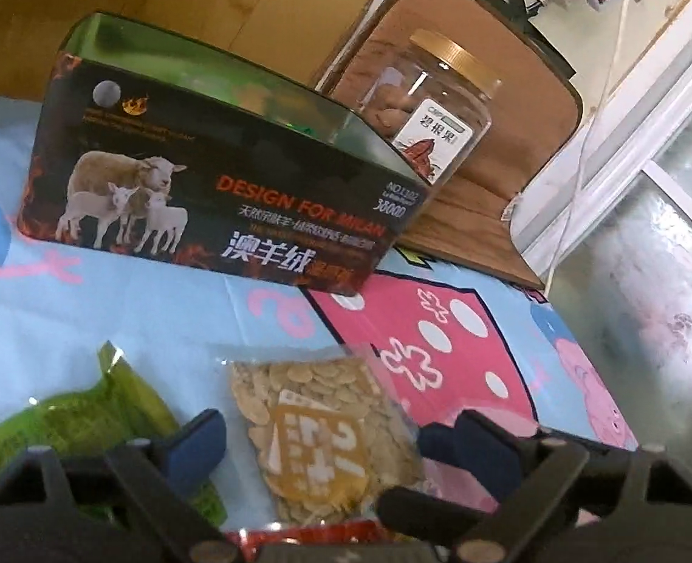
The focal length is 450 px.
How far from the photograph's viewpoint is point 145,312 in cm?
17.9

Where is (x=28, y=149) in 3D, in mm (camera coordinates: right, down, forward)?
(-183, -79, 205)

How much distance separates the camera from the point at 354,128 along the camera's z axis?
30.7 centimetres

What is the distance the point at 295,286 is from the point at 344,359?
0.183 feet

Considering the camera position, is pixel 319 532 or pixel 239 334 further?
pixel 239 334

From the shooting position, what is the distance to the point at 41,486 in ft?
0.234

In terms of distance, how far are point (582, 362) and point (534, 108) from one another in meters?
0.324

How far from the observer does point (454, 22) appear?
38.7 cm

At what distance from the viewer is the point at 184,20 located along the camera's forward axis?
1.021 ft

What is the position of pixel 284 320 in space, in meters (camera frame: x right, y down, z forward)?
(-0.032, 0.020, 0.229)

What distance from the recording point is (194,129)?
169mm

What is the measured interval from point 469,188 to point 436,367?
372 millimetres

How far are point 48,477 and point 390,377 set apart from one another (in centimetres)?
19.4

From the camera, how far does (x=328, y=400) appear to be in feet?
0.623

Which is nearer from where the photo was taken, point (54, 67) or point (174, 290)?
point (54, 67)

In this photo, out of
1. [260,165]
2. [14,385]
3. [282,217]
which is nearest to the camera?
[14,385]

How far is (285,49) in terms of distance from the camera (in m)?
0.370
